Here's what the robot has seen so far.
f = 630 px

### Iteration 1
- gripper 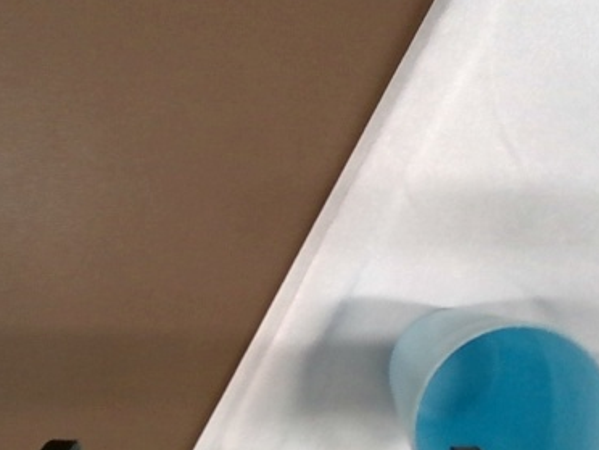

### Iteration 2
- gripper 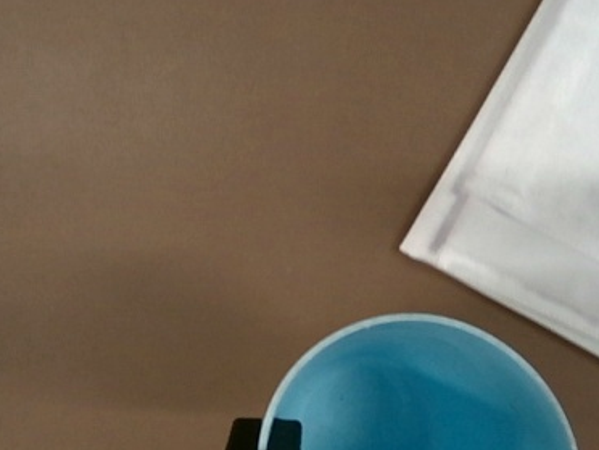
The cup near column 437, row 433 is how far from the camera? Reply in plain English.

21.5 cm, roughly.

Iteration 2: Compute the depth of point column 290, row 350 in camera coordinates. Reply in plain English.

Depth: 31.8 cm.

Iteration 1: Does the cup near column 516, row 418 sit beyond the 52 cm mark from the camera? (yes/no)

no

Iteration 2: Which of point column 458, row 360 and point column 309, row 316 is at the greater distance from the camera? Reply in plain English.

Probably point column 309, row 316.

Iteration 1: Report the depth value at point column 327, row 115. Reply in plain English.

Depth: 29.4 cm.

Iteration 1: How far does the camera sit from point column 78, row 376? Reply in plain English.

Its depth is about 29.0 cm.

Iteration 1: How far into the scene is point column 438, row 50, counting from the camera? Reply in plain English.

Estimated at 29.1 cm.

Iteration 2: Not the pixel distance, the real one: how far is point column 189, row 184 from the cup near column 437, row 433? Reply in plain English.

They're about 16.7 cm apart.

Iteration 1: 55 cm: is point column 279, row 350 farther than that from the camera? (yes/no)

no

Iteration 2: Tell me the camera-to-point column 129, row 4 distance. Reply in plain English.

30.0 cm.

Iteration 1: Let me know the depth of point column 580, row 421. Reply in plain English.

Depth: 24.8 cm.

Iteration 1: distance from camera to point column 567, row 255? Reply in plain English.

Roughly 30.2 cm from the viewpoint.

